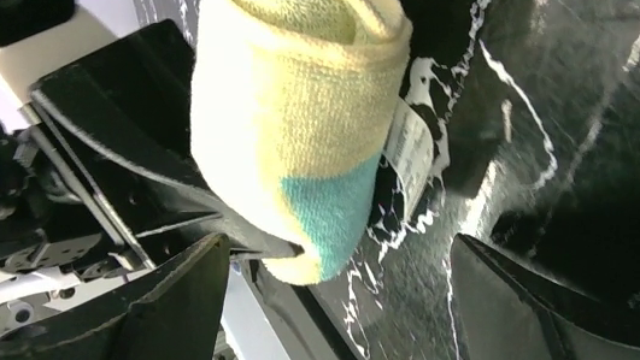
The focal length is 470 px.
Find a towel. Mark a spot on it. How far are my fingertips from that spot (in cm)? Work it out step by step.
Where the fingertips would meet: at (339, 243), depth ≈ 14.9 cm
Towel: at (304, 51), depth ≈ 12.2 cm
Forward = object depth - fingertip depth = 12.2 - 14.9 = -2.7 cm
Right of the fingertips ≈ -0.9 cm
Down from the fingertips ≈ -5.3 cm
Total distance = √(forward² + right² + down²) = √((-2.7)² + (-0.9)² + (-5.3)²) = 6.0 cm
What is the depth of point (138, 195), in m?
0.207
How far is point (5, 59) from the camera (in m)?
0.190
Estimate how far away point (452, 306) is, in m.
0.181
